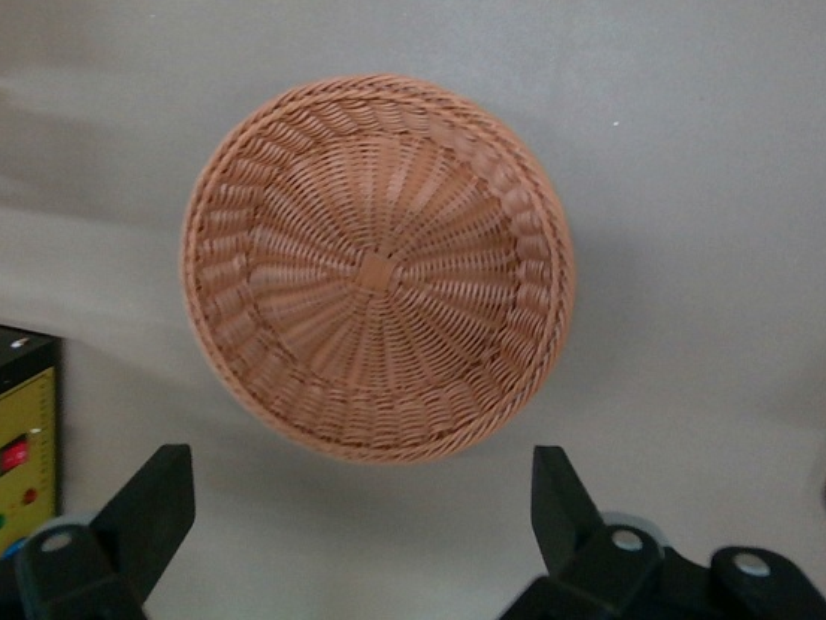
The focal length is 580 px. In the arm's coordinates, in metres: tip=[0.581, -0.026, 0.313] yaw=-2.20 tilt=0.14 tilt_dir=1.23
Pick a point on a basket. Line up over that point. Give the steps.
Basket: pixel (378, 269)
Where the gripper would land: (443, 257)
Gap right in the picture ≈ -0.052 m
Gap up in the picture ≈ -0.010 m
Picture right, in the arm's axes = (cos(yaw), sin(yaw)) = (cos(-2.20), sin(-2.20)) = (-0.589, -0.808)
Picture up, in the arm's axes = (-sin(yaw), cos(yaw)) = (0.808, -0.589)
Move = gap right × picture right + gap up × picture up = -0.052 × (-0.589, -0.808) + (-0.010) × (0.808, -0.589) = (0.023, 0.048) m
Goal = tip + move = (0.581, -0.026) + (0.023, 0.048) = (0.604, 0.022) m
Length of the move = √(0.023² + 0.048²) = 0.053 m
Lined up before the move (within 0.02 m)? 0.053 ≥ 0.02, so no
